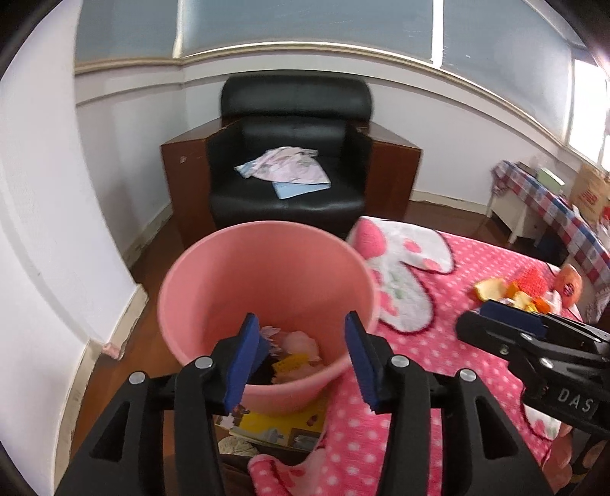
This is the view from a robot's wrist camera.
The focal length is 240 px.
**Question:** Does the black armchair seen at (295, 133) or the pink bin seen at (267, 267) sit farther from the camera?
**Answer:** Farther: the black armchair

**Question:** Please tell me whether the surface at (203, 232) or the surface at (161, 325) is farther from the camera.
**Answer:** The surface at (203, 232) is further.

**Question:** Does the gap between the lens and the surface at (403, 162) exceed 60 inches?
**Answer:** No

